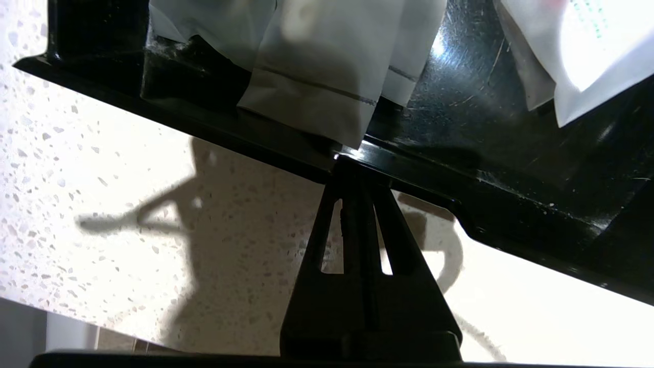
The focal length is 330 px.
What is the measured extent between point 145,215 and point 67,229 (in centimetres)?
4.3

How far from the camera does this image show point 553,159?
0.432 feet

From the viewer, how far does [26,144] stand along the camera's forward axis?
146 millimetres

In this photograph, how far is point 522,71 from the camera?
0.118 m

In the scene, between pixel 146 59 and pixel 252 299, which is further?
pixel 252 299

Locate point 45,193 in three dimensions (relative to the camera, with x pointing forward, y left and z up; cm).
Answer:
(15.6, 13.3, -0.2)

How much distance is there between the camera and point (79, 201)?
0.514ft

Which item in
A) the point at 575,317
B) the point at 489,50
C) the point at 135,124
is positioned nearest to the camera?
the point at 489,50

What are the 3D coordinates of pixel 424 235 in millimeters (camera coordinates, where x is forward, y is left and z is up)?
(156, -45, -22)

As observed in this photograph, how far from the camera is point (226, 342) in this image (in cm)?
18.9

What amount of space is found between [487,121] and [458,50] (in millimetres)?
30

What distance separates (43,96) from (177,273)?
0.320ft

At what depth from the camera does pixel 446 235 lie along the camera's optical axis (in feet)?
0.511

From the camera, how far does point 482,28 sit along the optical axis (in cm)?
11.3

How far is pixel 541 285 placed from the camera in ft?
0.547

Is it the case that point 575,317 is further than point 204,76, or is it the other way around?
point 575,317

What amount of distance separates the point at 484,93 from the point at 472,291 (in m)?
0.101

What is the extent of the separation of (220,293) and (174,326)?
39mm

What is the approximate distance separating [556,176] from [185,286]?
181 mm

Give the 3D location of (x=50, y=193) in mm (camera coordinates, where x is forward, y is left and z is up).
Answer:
(156, 131, -2)

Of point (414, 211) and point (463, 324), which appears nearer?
point (414, 211)

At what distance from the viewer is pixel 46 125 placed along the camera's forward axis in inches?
5.60

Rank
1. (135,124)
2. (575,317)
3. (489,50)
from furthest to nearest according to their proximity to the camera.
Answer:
(575,317), (135,124), (489,50)
